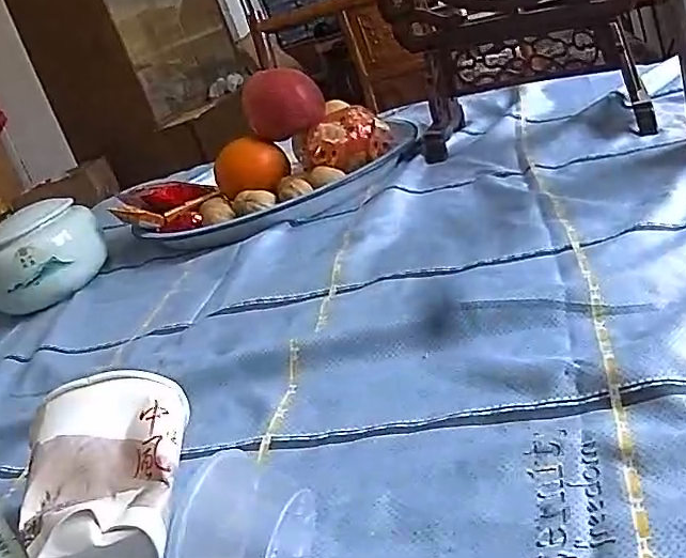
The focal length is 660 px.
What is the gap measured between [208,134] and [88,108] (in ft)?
1.635

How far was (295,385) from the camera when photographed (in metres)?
0.326

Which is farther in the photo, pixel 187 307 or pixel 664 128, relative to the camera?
pixel 664 128

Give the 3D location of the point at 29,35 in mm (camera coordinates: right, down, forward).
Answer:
(-1214, -1024, 2303)

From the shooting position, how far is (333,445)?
27.5 centimetres

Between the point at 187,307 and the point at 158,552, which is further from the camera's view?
the point at 187,307

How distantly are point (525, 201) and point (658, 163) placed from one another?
0.386 ft

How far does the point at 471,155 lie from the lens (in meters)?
0.590

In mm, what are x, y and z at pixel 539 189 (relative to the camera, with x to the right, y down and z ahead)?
(145, -69, 471)

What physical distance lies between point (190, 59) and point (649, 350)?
115.79 inches

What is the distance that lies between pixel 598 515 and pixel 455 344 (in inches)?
5.17

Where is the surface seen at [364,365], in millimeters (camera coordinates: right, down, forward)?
(11, 43, 326)

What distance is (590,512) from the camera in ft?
0.651

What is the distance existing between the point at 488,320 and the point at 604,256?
0.279 feet

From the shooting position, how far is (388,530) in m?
0.220

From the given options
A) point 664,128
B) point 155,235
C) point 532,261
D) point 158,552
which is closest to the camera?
point 158,552

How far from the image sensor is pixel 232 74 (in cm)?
331.8

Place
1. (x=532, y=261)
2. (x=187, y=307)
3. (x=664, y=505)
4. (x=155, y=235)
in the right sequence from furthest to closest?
(x=155, y=235)
(x=187, y=307)
(x=532, y=261)
(x=664, y=505)

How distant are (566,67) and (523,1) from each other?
7.7cm

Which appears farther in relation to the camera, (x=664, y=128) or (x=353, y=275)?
(x=664, y=128)

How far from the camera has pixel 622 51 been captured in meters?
0.532

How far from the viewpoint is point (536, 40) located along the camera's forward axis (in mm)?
579

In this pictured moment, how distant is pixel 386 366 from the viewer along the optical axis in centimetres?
31.7
